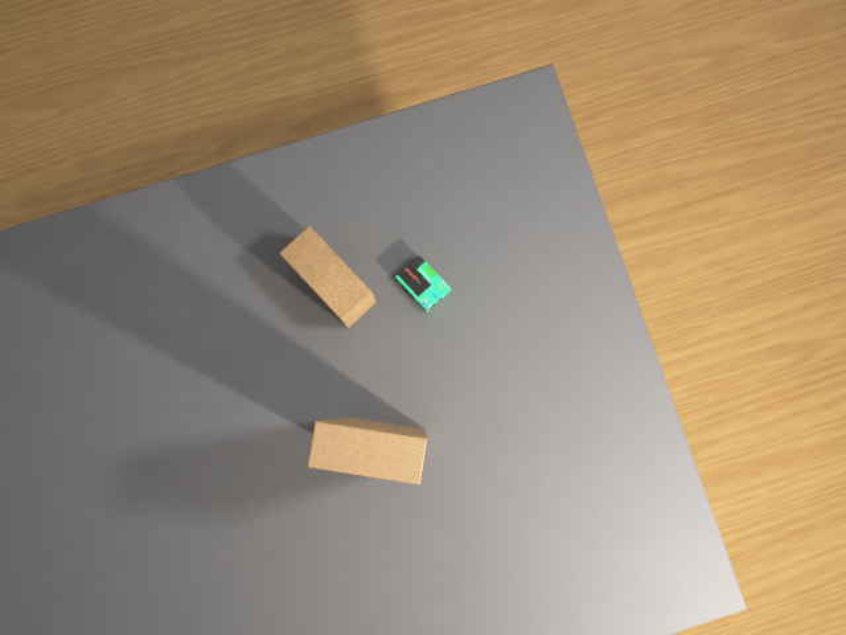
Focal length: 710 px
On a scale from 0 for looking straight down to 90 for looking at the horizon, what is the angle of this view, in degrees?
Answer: 7
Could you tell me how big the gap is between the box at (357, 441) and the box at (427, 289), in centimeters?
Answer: 13.4
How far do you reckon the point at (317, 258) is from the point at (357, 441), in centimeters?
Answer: 25.7
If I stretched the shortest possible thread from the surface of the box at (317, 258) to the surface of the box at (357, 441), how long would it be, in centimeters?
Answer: 10.3
